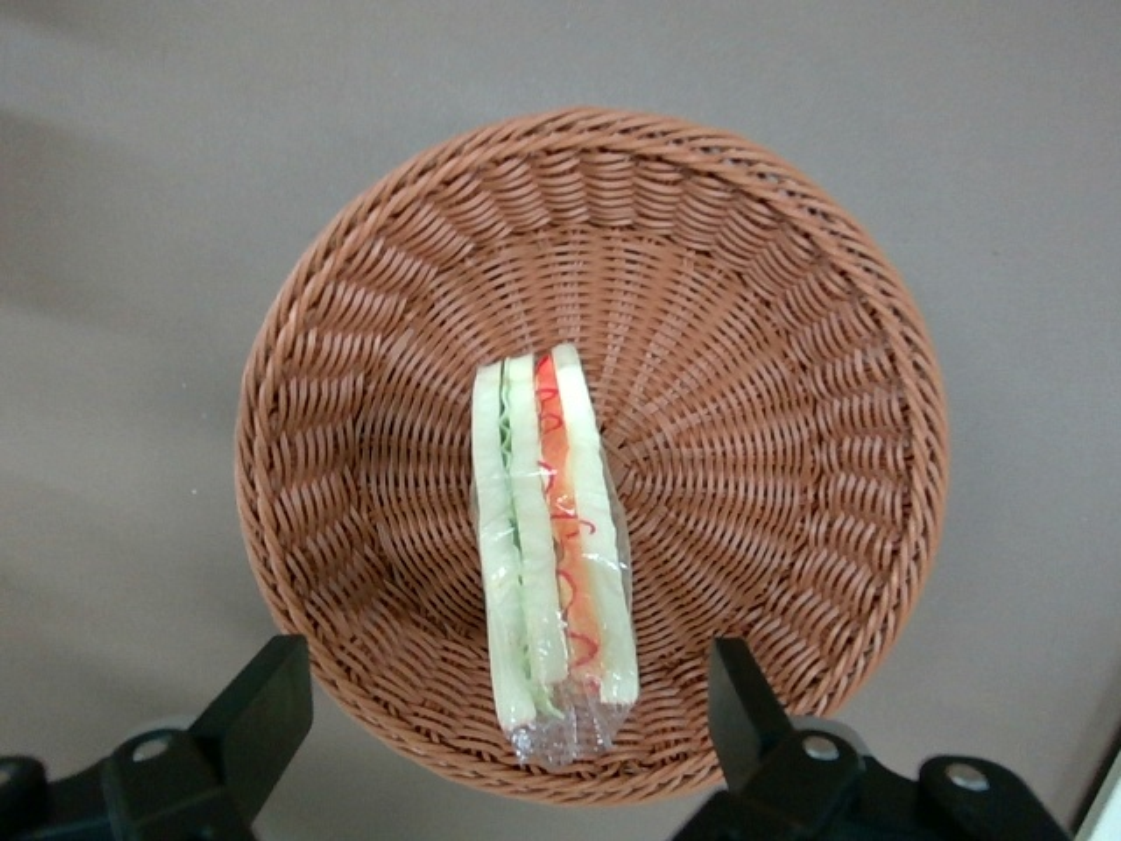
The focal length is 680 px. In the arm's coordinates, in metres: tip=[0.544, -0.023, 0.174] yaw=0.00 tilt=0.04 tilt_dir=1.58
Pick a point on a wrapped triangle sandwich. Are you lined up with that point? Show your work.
Wrapped triangle sandwich: pixel (552, 552)
Spot straight below the gripper: (529, 550)
Gap right in the picture ≈ 0.008 m
Gap up in the picture ≈ -0.001 m
Picture right, in the arm's axes = (cos(yaw), sin(yaw)) = (cos(0.00), sin(0.00)) = (1.000, 0.000)
Picture up, in the arm's axes = (-sin(yaw), cos(yaw)) = (0.000, 1.000)
Move = gap right × picture right + gap up × picture up = 0.008 × (1.000, 0.000) + (-0.001) × (0.000, 1.000) = (0.008, -0.001) m
Target = tip + move = (0.544, -0.023) + (0.008, -0.001) = (0.552, -0.024) m
Distance to move = √(0.008² + (-0.001)²) = 0.008 m
Lined up (within 0.02 m)? 0.008 < 0.02, so yes
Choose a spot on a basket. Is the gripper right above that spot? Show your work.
Basket: pixel (789, 368)
Spot straight below the gripper: (529, 550)
Gap right in the picture ≈ 0.117 m
Gap up in the picture ≈ 0.060 m
Picture right, in the arm's axes = (cos(yaw), sin(yaw)) = (cos(0.00), sin(0.00)) = (1.000, 0.000)
Picture up, in the arm's axes = (-sin(yaw), cos(yaw)) = (0.000, 1.000)
Move = gap right × picture right + gap up × picture up = 0.117 × (1.000, 0.000) + 0.060 × (0.000, 1.000) = (0.117, 0.060) m
Target = tip + move = (0.544, -0.023) + (0.117, 0.060) = (0.661, 0.037) m
Distance to move = √(0.117² + 0.060²) = 0.131 m
Lined up (within 0.02 m)? 0.131 ≥ 0.02, so no
